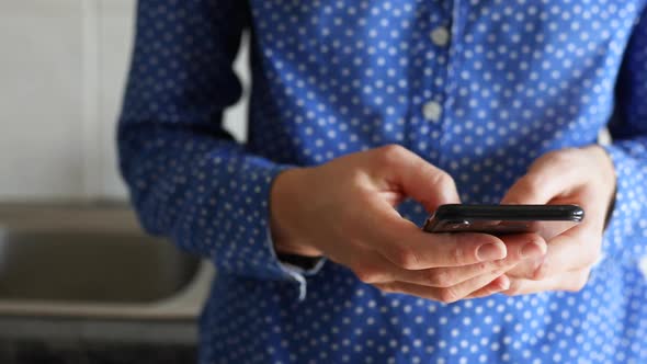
Give me the depth of the smartphone. Answer: Approximately 649 mm
Give the depth of the surface at 235,208 relative to the camera. Answer: Approximately 845 mm
Determine whether the surface at 465,237 or the surface at 183,100 is closer to the camera. Answer: The surface at 465,237
If you stretched a string from the smartphone near 504,219 straight to the surface at 638,177, how long would it be? Answer: Approximately 224 mm
How far away does the surface at 638,177 sit from the point where this was shot? Answer: Approximately 836 mm
What is the direct line distance between the surface at 183,100 and the surface at 465,237? Answer: Approximately 308 mm
